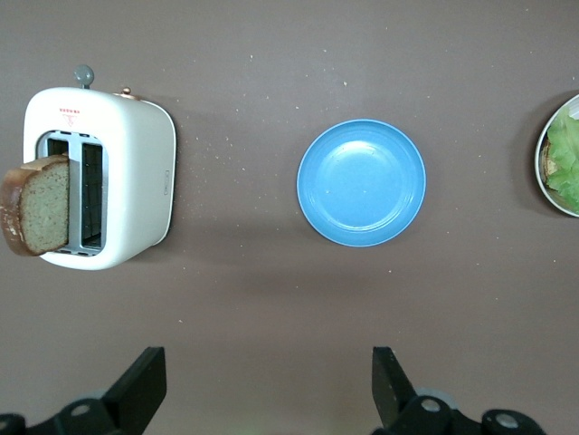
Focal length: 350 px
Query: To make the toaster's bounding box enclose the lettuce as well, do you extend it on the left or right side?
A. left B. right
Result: B
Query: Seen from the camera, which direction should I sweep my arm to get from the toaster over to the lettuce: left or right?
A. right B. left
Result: A
